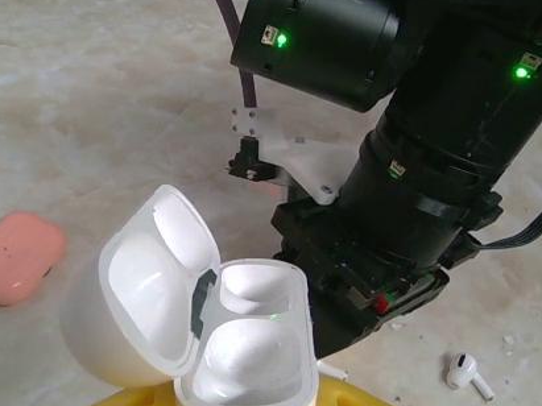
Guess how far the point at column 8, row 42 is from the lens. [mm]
~454 millimetres
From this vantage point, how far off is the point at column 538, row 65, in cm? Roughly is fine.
~18 centimetres
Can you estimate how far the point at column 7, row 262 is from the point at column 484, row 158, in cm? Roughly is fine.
~25 centimetres
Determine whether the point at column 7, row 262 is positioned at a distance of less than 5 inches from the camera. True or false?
False
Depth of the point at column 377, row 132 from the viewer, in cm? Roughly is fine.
~23 centimetres
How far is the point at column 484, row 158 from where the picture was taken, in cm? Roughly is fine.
~21 centimetres
